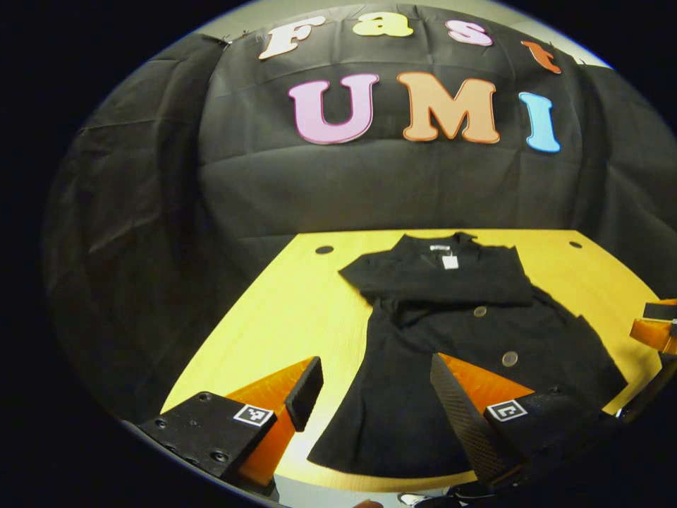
Prompt: The surface at (250, 159) is further than the surface at (363, 371) by how much?
Response: 45.9 cm.

Prompt: Pick the farther one: the surface at (433, 402) or the yellow desk seen at (288, 310).
Response: The yellow desk seen at (288, 310).

Prompt: What is the range offset of the surface at (205, 314) behind the surface at (501, 257)?
Response: 28.2 cm.

Prompt: Please tell me the depth of the surface at (404, 127) as seen from the camera.
Response: 54.9 cm.

